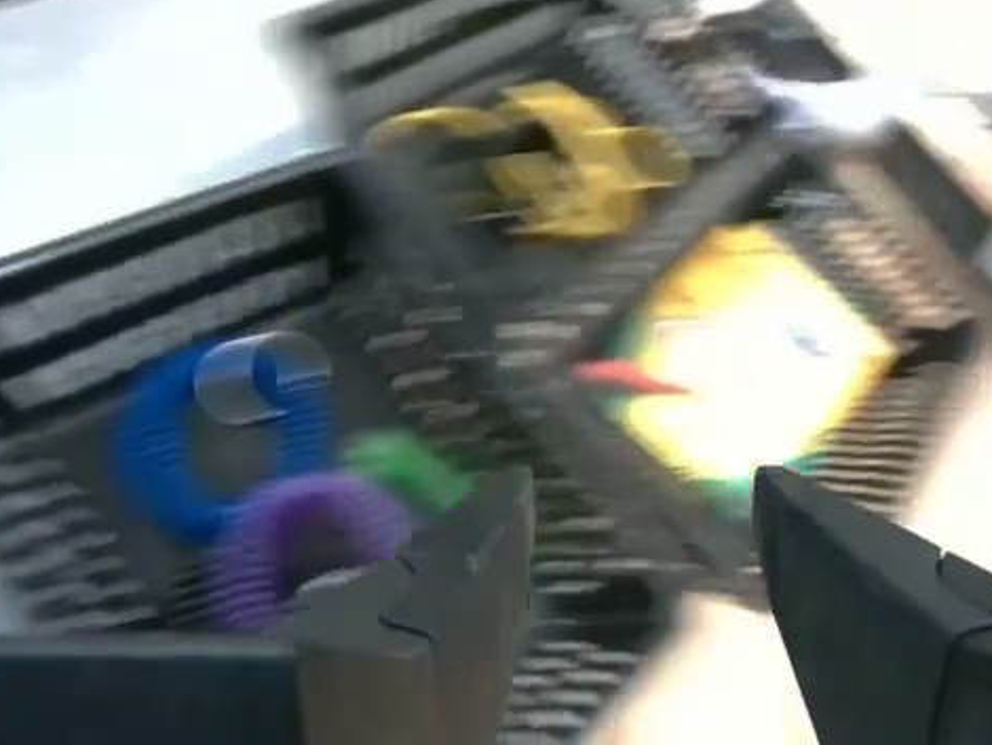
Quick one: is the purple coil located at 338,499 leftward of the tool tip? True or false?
True.
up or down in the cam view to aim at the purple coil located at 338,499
down
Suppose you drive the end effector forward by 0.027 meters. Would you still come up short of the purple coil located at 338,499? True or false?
True.
